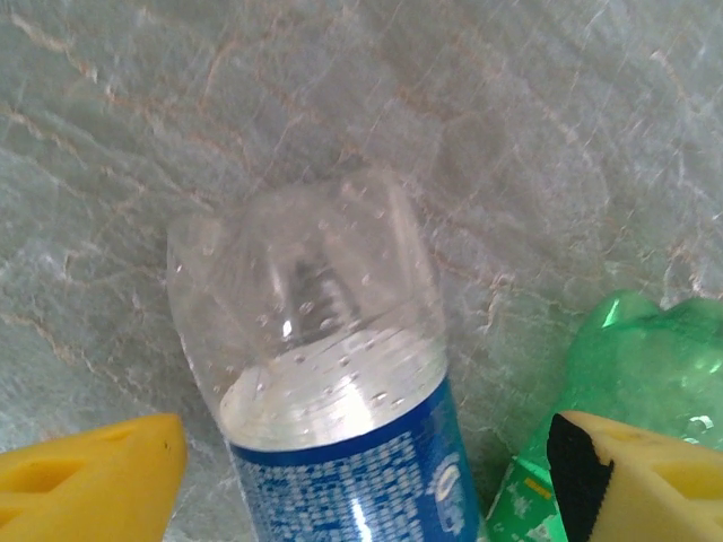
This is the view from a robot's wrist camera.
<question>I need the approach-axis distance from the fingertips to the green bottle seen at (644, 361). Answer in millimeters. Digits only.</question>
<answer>35</answer>
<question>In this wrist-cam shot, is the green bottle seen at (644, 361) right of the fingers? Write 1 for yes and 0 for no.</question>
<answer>1</answer>
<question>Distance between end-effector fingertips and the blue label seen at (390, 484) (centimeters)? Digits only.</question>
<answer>1.2</answer>
